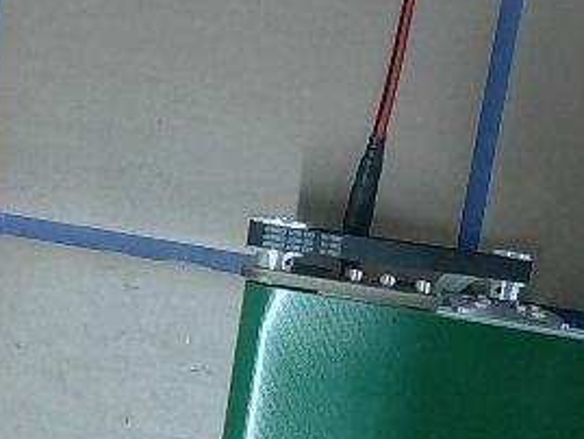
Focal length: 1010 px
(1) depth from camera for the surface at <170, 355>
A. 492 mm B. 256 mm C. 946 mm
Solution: A
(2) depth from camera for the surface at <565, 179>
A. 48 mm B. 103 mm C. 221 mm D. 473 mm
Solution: D
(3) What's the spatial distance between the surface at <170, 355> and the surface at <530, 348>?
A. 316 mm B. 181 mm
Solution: B
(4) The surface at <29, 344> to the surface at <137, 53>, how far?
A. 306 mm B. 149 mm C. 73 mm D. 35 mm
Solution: B
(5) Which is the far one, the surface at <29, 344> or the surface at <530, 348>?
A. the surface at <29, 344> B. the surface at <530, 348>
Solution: A
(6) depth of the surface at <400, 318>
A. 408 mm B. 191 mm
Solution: A
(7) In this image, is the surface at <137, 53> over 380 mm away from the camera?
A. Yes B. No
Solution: A
